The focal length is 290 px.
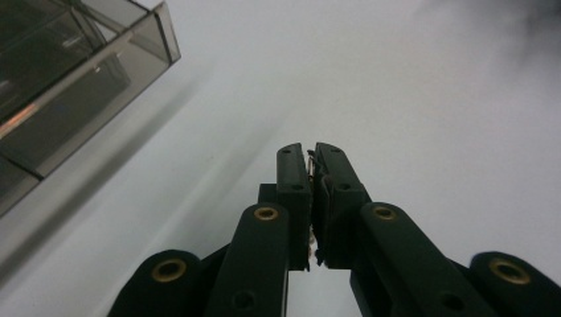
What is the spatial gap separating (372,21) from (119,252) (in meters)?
0.273

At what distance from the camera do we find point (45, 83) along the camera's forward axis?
154mm

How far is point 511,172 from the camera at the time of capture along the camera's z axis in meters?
0.200

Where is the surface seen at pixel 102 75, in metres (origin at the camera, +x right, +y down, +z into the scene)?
(-0.066, -0.031, 0.106)

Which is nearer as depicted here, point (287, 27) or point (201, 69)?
point (201, 69)

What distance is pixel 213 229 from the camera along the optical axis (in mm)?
169

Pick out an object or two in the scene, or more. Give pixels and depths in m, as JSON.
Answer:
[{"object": "box", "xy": [65, 79], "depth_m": 0.094}]

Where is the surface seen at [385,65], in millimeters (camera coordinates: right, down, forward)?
(90, -78, 240)

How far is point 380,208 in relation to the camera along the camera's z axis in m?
0.075

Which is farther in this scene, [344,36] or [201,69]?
[344,36]

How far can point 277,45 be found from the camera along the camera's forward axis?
0.796 feet

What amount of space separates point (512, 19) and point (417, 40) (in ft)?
0.364

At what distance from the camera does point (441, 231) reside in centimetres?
17.7

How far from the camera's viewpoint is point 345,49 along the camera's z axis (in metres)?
0.246

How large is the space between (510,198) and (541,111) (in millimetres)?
93

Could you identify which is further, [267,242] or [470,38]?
[470,38]

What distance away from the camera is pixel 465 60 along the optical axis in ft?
0.819

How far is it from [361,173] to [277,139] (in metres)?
0.062
